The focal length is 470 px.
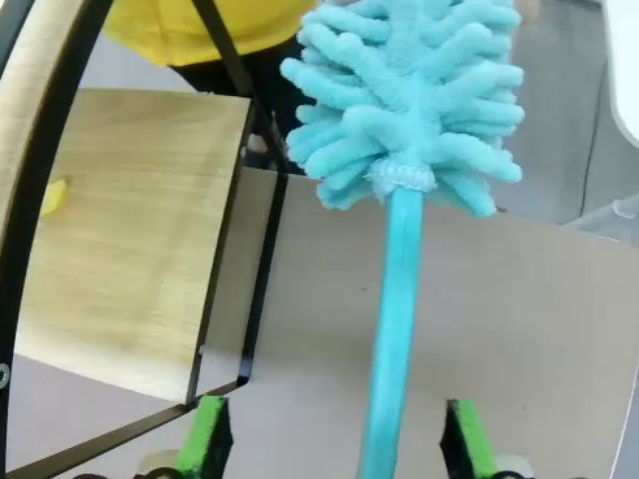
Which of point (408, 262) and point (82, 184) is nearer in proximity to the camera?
point (408, 262)

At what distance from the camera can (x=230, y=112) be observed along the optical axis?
0.960 ft

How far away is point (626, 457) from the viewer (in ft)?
3.643

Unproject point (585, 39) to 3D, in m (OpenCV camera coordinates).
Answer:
(0.965, -0.742, 1.413)

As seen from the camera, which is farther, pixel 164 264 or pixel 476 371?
pixel 476 371

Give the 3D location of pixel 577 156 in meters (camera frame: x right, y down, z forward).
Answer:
(0.831, -0.279, 1.346)

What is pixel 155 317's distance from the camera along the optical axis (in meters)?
0.273

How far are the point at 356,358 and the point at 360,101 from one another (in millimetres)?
308

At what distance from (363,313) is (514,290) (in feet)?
0.485

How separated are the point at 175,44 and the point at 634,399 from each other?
4.853 ft

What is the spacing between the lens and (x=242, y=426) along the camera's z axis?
41.3 centimetres

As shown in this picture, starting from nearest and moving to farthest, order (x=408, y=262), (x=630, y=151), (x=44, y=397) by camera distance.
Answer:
1. (x=408, y=262)
2. (x=44, y=397)
3. (x=630, y=151)

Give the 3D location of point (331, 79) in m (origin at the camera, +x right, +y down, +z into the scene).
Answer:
(0.005, -0.056, 0.158)

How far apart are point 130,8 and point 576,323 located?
59.1 centimetres

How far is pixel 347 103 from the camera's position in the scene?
0.504 ft

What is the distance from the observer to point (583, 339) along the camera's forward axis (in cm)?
40.5

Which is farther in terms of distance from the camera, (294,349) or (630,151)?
(630,151)

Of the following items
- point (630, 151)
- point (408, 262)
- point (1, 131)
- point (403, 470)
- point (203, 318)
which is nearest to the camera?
point (1, 131)

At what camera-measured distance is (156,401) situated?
1.386 feet

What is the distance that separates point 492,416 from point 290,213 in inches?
10.76

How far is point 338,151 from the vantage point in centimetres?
15.4

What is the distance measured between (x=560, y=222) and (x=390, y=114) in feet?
4.494

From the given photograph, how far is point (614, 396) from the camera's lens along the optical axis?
392 millimetres
